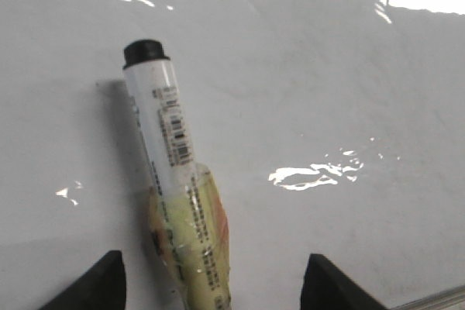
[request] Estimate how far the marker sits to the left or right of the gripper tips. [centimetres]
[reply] 1.0 cm to the left.
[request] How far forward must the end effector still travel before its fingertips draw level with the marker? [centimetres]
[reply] 2.6 cm.
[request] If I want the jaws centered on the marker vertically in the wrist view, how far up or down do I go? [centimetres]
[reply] 0.6 cm up.
